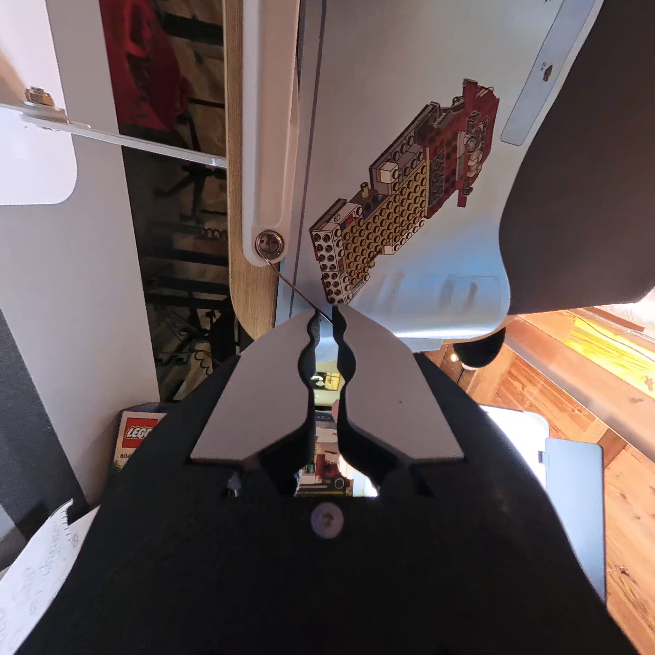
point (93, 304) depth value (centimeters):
23.9
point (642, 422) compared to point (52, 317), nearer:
point (52, 317)
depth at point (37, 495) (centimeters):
20.1
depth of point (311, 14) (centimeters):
7.6
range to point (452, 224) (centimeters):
13.9
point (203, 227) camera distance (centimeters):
239.7
